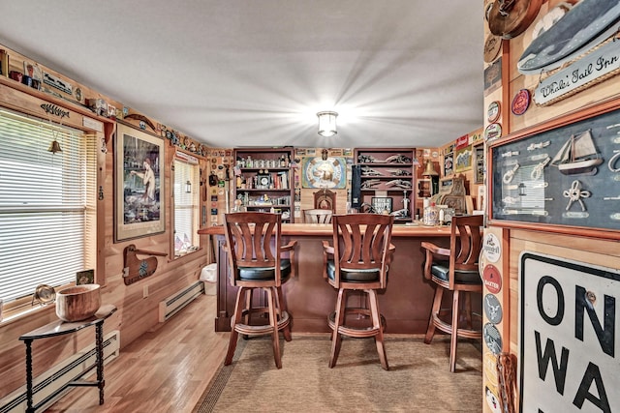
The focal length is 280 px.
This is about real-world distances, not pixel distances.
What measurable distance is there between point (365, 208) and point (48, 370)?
12.7 feet

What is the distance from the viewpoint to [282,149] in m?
5.12

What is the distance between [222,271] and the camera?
2.76 m

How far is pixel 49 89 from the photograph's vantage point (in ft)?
6.51

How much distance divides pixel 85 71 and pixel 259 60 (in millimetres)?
1309

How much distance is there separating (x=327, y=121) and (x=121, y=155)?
6.78 feet

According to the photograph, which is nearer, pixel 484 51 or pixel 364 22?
pixel 484 51

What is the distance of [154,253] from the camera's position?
305 cm

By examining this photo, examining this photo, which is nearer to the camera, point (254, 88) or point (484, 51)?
point (484, 51)

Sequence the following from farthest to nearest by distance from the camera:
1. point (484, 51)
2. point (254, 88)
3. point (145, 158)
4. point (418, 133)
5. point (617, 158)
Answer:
1. point (418, 133)
2. point (145, 158)
3. point (254, 88)
4. point (484, 51)
5. point (617, 158)

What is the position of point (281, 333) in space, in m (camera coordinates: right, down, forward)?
(-0.28, 1.24, 2.73)

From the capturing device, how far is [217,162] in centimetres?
508

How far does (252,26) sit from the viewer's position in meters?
1.55

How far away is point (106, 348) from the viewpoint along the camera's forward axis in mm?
2365

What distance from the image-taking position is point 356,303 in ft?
8.84

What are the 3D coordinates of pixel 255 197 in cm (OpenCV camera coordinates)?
(-104, -17, 533)

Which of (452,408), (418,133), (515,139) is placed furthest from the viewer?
(418,133)

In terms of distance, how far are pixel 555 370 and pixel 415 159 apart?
15.1 ft

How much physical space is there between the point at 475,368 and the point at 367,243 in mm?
1336

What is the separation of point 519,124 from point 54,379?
9.93 feet

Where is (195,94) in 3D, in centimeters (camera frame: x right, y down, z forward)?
(-103, -101, 250)

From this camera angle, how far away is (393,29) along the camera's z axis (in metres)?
1.57

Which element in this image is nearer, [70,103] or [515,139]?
[515,139]
